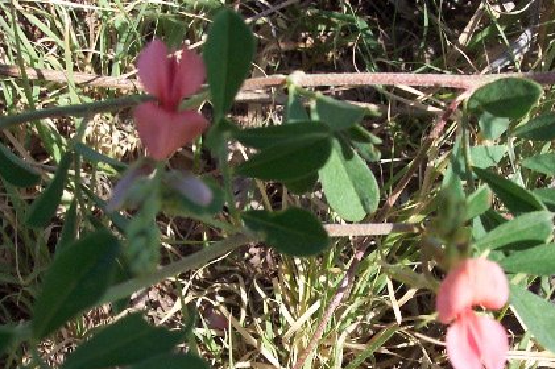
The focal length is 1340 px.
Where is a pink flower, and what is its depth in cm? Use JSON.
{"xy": [469, 326], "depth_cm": 19.0}
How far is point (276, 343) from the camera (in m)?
0.281
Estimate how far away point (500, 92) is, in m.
0.215
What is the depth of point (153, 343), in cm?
19.2
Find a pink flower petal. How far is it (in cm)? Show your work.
Pixel: (472, 289)
Edges: (437, 305), (504, 273)
Size in pixels = √((504 − 437)² + (305 − 273)²) = 74 px
Physical size ≈ 1.0 cm
Distance from the camera = focal length × physical size / size in pixels = 1340 × 1.0 / 74 = 18.1 cm
